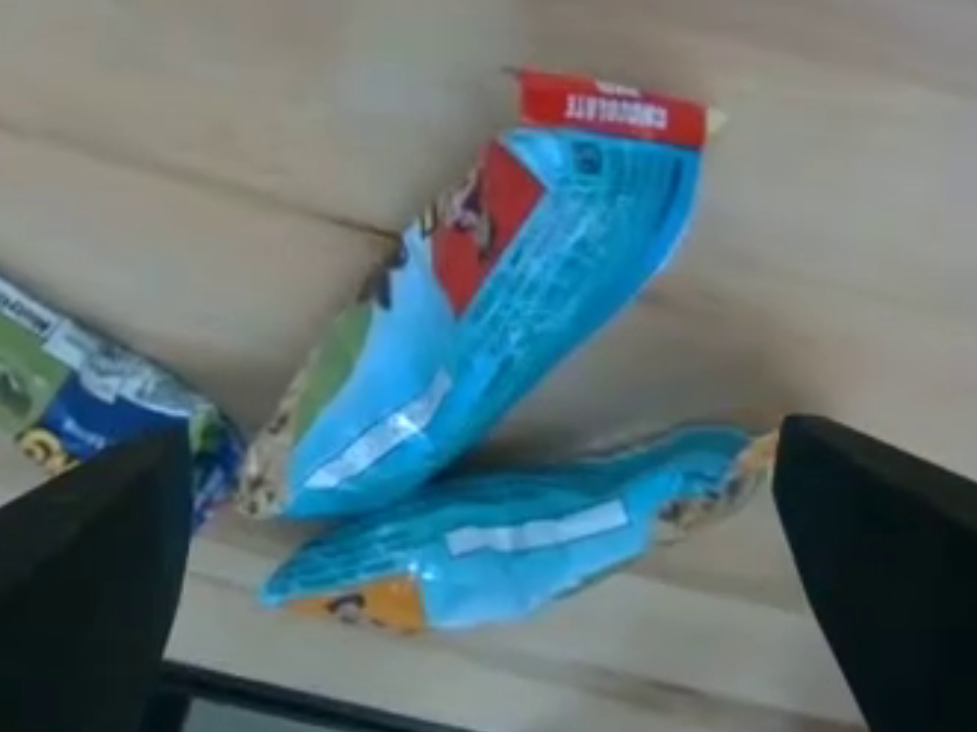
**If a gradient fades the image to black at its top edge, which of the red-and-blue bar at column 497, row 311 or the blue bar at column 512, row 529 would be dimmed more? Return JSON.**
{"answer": "the red-and-blue bar"}

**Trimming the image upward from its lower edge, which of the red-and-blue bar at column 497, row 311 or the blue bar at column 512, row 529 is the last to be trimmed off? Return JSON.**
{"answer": "the red-and-blue bar"}

